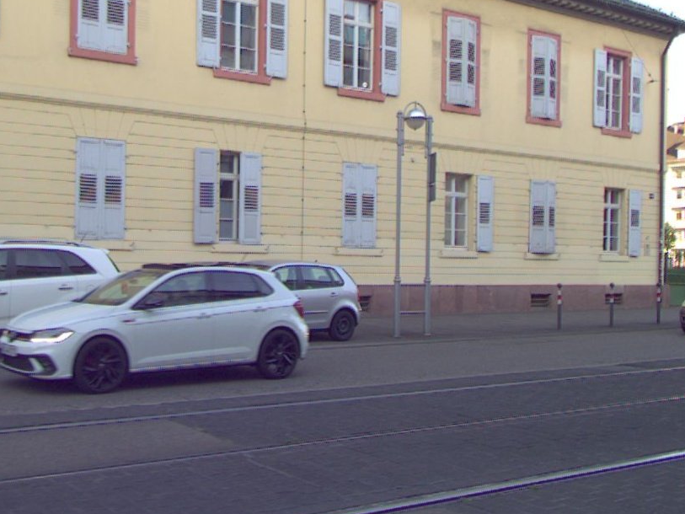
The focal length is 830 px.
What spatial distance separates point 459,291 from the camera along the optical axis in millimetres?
23630

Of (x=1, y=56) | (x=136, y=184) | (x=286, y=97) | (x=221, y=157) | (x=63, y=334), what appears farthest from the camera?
(x=221, y=157)

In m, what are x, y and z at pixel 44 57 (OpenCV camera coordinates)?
(-5.93, -3.83, 15.80)

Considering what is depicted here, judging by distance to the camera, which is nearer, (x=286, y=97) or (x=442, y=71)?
(x=286, y=97)

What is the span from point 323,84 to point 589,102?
10.4 m

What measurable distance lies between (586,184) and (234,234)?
42.6ft

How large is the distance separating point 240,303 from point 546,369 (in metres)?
3.88

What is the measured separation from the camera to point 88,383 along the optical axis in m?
9.30

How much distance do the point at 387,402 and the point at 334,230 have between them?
12771mm

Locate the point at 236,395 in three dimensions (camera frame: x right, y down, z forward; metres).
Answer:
(-1.05, 1.32, 8.16)

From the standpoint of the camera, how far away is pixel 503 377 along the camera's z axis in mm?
10269

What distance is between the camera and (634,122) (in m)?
28.7

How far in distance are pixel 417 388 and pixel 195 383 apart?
2.52m

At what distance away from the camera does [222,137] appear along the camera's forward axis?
18.6 metres

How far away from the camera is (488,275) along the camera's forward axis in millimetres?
24388

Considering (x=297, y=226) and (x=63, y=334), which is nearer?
(x=63, y=334)

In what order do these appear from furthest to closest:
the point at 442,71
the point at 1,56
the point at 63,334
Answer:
the point at 442,71, the point at 1,56, the point at 63,334

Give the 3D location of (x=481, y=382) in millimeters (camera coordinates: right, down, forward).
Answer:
(1486, 1328, 9614)

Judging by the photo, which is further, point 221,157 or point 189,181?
point 221,157

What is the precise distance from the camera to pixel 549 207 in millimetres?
26060

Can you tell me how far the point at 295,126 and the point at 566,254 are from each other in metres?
10.7

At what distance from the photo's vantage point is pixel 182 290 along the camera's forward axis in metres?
10.1

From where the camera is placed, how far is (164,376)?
10.1m
